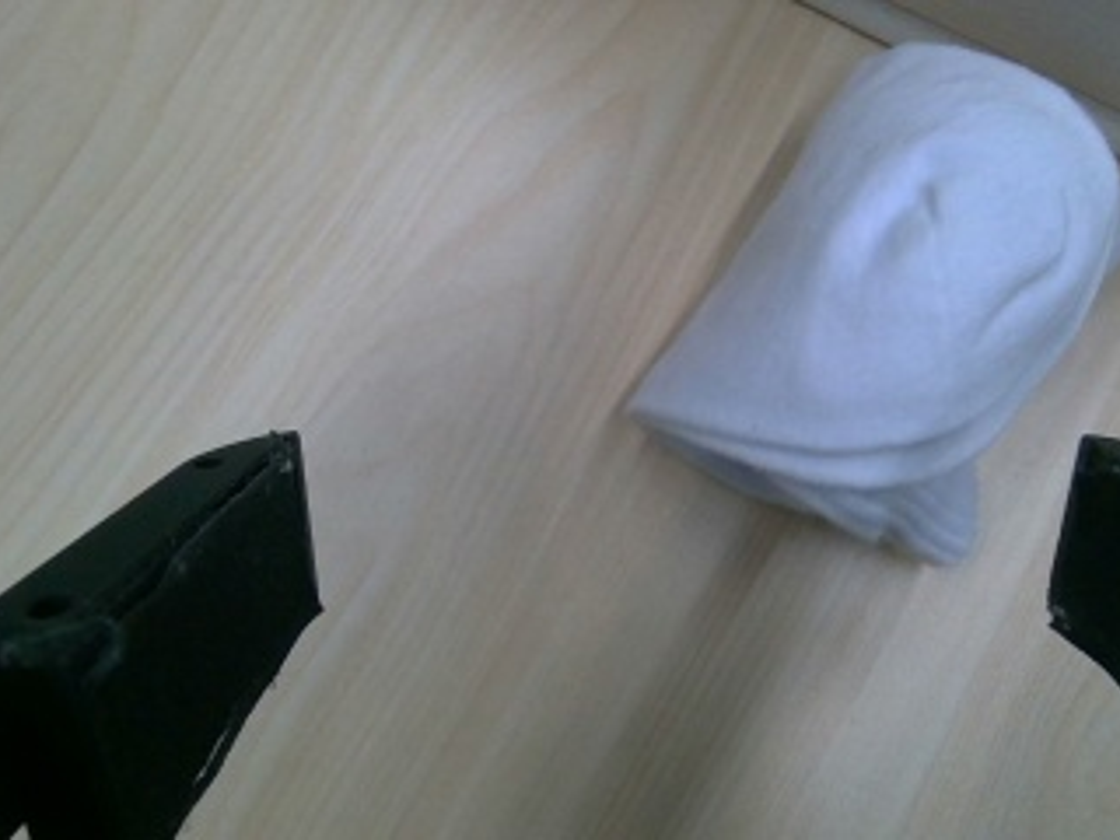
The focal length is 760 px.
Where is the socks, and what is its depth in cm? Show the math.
Pixel: (901, 292)
Edges: (784, 502), (1026, 72)
Span in pixels = √((1026 − 784)² + (502 − 72)²) = 493 px
Physical span ≈ 8.7 cm
Depth = focal length × physical span ÷ span in pixels = 760 × 8.7 ÷ 493 = 13.4 cm
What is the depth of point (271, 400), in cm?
17.9
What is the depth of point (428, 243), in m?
0.18
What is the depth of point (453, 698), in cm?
16.4
